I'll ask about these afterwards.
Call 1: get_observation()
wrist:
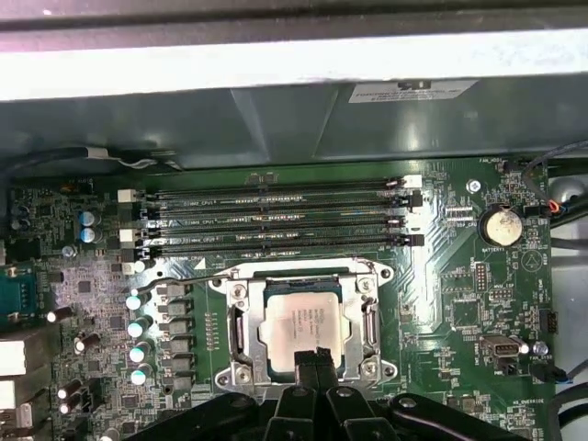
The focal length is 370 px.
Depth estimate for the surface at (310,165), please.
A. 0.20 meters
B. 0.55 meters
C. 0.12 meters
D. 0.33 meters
A
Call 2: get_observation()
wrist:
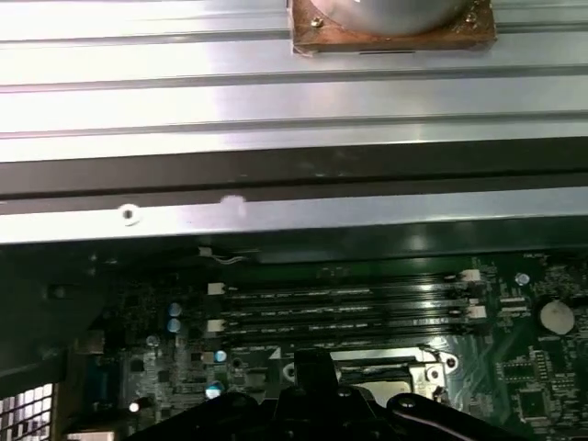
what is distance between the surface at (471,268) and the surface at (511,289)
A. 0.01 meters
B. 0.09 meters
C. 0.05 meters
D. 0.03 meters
D
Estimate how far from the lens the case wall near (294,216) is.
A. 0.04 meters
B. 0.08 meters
B
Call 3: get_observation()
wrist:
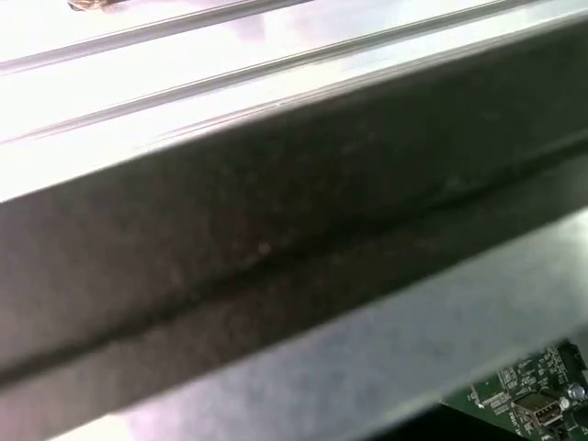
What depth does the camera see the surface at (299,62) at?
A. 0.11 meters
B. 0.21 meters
B
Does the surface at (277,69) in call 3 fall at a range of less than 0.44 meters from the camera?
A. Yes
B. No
A
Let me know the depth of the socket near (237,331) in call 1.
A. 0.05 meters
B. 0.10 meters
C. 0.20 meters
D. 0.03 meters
C
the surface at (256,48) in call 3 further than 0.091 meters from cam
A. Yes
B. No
A
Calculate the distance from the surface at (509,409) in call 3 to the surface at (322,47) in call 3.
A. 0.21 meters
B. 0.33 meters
A
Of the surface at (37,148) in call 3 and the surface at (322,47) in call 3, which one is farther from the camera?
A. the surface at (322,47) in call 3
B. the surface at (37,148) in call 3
A
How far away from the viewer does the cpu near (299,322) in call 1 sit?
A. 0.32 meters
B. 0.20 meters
B
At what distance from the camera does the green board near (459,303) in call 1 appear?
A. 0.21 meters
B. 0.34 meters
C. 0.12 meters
A
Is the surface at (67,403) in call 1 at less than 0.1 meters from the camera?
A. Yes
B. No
B
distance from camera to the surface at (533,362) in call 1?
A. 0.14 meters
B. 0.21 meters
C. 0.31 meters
B
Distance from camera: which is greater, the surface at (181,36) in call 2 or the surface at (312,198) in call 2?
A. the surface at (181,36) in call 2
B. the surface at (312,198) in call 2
A
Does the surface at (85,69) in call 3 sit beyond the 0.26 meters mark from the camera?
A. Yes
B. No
B
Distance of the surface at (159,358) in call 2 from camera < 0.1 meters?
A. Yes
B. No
B
